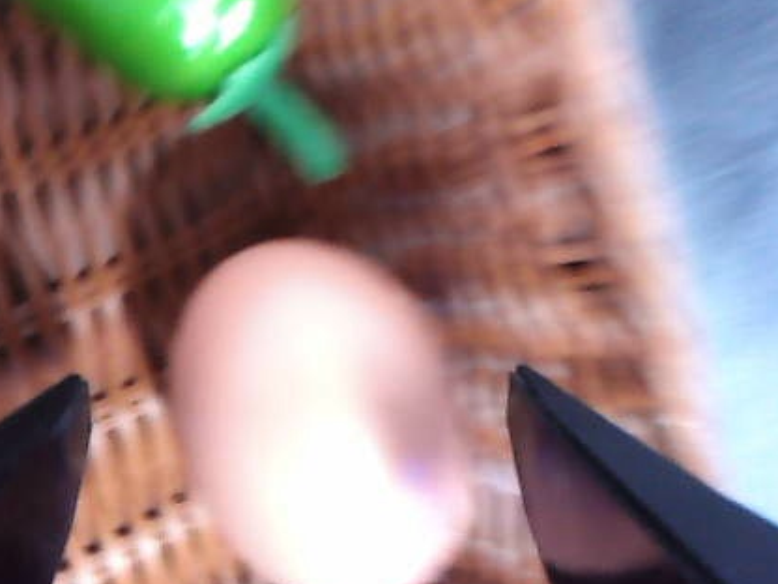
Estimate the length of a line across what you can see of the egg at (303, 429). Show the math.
Physical size ~ 4.1 cm
Edges: (184, 457), (456, 395)
Size in the image = sqrt((456 - 184)**2 + (457 - 395)**2) = 279 px
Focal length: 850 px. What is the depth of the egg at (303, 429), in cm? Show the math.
Depth = focal length * physical size / size in the image = 850 * 4.1 / 279 = 12.5 cm
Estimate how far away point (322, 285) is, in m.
0.12
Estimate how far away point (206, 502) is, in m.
0.13
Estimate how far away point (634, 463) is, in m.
0.10
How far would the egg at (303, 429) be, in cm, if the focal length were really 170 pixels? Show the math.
Depth = focal length * physical size / size in the image = 170 * 4.1 / 279 = 2.5 cm
